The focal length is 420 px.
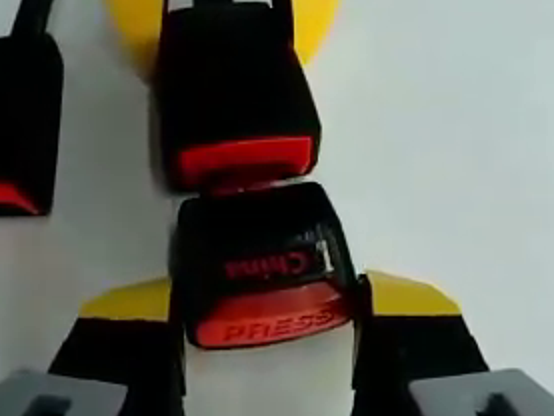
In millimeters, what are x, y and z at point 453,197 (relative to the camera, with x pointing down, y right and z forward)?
(-2, 70, 160)

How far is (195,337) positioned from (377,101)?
0.119 m

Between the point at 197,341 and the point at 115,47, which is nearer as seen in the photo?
the point at 197,341

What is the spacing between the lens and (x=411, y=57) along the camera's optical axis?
185 millimetres

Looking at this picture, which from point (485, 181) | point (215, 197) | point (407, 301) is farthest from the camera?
point (485, 181)

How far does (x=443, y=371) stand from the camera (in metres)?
0.075

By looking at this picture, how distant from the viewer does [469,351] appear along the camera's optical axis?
8.0cm

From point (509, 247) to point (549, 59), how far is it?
0.402 feet

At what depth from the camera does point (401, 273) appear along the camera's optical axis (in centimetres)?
14.7

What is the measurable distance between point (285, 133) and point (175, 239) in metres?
0.053

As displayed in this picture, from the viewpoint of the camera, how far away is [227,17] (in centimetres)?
14.8

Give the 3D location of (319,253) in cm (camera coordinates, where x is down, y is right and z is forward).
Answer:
(1.3, 1.2, 12.5)

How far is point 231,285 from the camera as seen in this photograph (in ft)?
0.389

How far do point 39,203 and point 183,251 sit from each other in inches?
2.22

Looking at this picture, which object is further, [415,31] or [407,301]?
[415,31]

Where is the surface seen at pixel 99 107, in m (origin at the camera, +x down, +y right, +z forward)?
(-0.039, -0.073, 0.160)

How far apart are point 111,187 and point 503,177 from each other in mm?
159

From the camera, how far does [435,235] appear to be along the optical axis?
154 millimetres

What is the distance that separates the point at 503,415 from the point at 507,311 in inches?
3.80

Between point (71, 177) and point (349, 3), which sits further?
point (349, 3)

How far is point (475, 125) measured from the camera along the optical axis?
174 millimetres

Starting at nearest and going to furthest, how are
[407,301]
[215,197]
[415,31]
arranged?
[407,301], [215,197], [415,31]

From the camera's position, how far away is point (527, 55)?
195 mm
